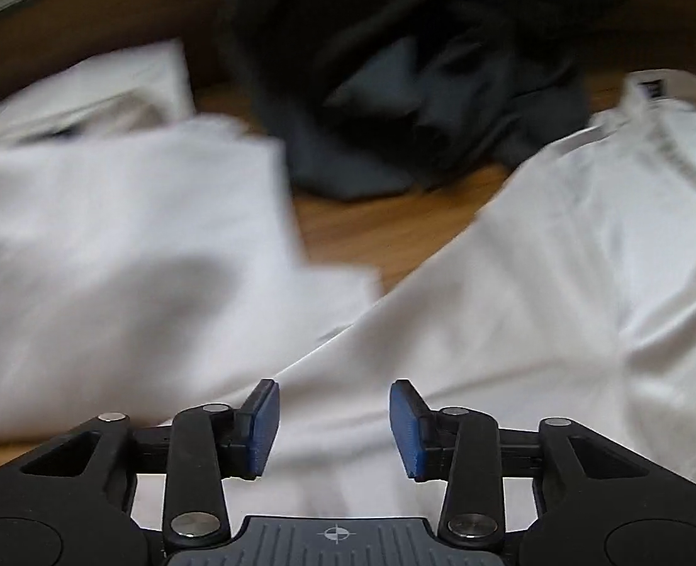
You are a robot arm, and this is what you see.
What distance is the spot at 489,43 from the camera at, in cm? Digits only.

30

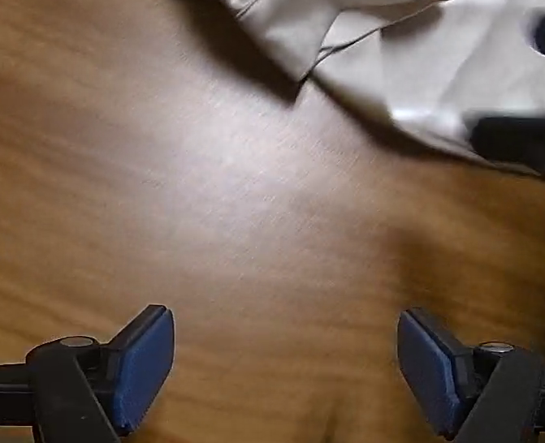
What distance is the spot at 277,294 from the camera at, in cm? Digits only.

21

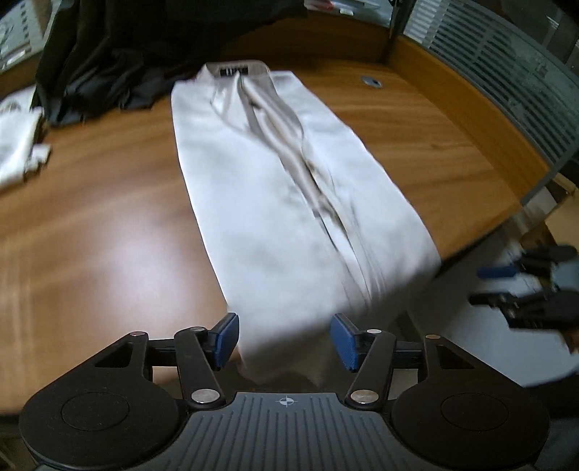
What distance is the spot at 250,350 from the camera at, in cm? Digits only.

22

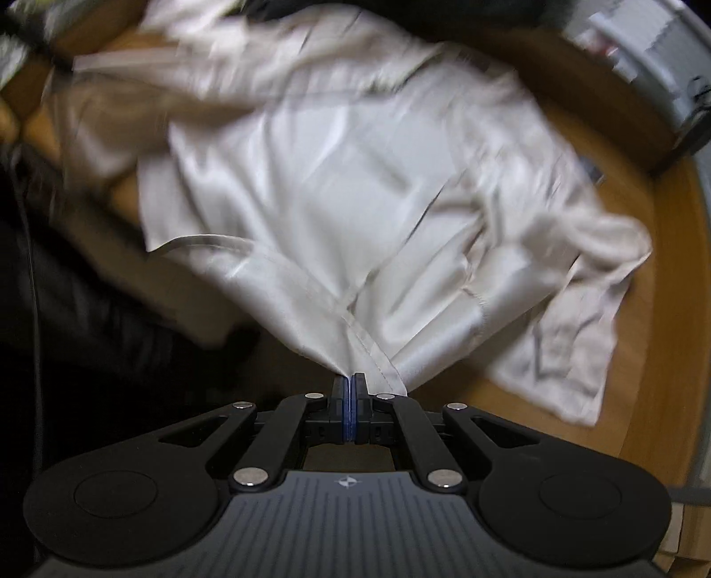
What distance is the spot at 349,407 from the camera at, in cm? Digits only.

10

